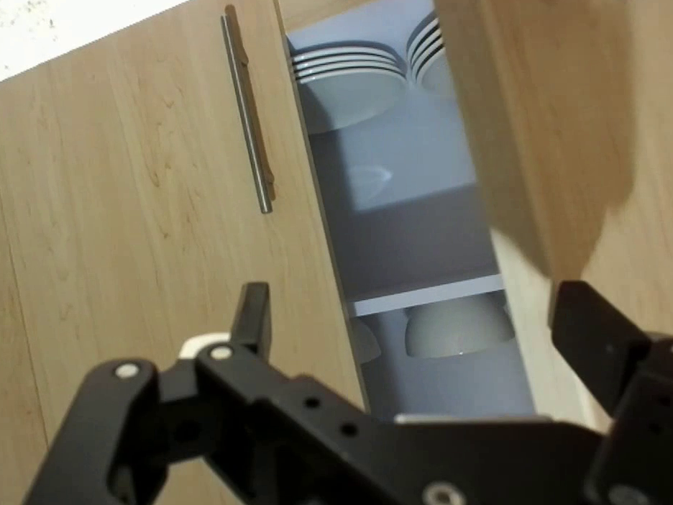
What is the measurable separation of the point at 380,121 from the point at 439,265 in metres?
0.232

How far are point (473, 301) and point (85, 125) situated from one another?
50.5 centimetres

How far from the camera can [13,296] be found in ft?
2.094

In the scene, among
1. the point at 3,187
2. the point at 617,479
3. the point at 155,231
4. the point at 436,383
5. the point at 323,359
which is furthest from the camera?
the point at 436,383

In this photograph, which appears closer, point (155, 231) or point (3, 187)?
point (155, 231)

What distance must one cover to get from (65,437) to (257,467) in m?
0.034

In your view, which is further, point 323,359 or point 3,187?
point 3,187

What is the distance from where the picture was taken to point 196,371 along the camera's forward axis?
0.110m

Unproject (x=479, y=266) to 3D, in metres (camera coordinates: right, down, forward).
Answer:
(0.205, 0.020, 0.764)

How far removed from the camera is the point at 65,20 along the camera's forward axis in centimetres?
95.2

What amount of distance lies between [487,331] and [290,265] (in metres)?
0.268

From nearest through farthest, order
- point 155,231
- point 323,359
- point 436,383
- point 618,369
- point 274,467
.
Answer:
point 274,467 < point 618,369 < point 323,359 < point 155,231 < point 436,383

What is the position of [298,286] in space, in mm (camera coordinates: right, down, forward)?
(-38, 34, 530)

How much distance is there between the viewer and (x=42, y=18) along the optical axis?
3.248 ft

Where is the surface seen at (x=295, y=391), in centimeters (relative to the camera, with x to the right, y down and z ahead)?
(-0.8, 2.5, 9.5)

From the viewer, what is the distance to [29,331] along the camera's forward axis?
631 millimetres

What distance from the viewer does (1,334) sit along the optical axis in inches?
25.36

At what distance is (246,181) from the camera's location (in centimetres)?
54.7

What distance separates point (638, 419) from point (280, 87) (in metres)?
0.500

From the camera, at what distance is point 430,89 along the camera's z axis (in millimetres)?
659

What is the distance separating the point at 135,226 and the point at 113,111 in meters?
0.135

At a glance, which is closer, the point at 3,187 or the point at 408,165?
the point at 3,187

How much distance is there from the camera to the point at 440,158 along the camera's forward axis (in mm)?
775
